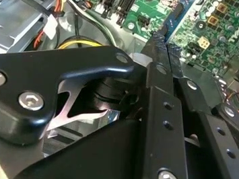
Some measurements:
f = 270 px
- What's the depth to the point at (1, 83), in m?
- 0.077 metres
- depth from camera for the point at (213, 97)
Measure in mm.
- 332 millimetres
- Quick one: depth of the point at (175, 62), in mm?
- 141 millimetres
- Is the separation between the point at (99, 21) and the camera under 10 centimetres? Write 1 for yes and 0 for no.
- 0
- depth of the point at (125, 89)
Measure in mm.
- 114 millimetres
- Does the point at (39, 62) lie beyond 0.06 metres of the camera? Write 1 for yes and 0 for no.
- 1
